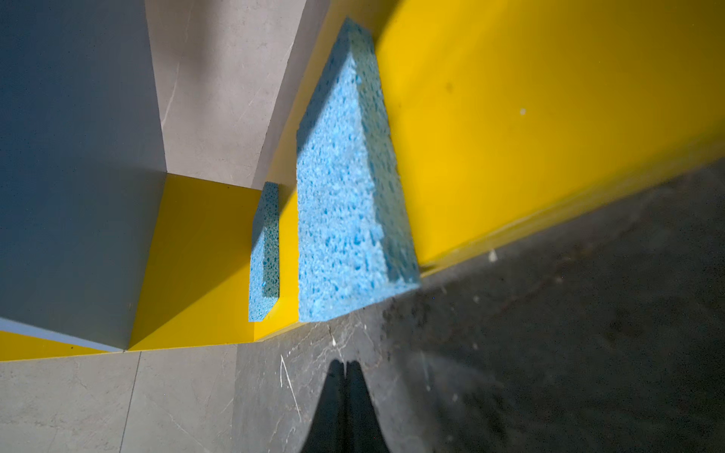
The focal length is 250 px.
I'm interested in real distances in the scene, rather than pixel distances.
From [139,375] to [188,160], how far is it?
1.378ft

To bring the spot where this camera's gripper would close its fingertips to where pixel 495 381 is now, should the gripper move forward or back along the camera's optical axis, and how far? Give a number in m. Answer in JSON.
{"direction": "back", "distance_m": 0.027}

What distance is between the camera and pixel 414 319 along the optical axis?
0.096 meters

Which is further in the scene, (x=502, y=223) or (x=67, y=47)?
(x=67, y=47)

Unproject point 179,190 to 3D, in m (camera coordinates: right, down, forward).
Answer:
(-0.213, -0.044, 0.328)

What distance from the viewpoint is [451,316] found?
0.268ft

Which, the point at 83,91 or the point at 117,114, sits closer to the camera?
the point at 83,91

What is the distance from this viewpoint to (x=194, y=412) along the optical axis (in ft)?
1.711

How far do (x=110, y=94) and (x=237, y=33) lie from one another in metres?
0.285

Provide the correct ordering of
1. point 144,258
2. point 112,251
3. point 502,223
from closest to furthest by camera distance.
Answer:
point 502,223
point 112,251
point 144,258

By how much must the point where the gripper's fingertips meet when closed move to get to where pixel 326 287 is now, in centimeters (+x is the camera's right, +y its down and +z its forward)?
(-0.7, -2.7, 1.2)

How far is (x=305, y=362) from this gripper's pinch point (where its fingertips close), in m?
0.105

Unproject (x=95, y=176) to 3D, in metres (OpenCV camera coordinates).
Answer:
(-0.142, -0.027, 0.144)

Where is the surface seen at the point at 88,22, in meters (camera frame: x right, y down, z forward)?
(-0.119, -0.089, 0.118)

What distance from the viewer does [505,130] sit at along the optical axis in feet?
0.200

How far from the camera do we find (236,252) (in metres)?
0.331

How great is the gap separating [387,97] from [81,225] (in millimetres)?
168

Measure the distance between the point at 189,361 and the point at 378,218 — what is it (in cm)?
64.5

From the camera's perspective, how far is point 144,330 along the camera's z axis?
0.856 ft

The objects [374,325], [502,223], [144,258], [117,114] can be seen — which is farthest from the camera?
[144,258]

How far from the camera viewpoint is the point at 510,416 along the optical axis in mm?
63

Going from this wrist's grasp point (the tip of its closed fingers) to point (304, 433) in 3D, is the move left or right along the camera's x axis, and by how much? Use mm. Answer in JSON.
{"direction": "left", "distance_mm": 27}

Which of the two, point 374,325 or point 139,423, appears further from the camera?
point 139,423

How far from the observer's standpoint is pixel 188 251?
0.306 m

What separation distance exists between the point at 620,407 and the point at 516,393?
1.9cm

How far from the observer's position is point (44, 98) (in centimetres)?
9.7

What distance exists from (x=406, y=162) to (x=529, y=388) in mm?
70
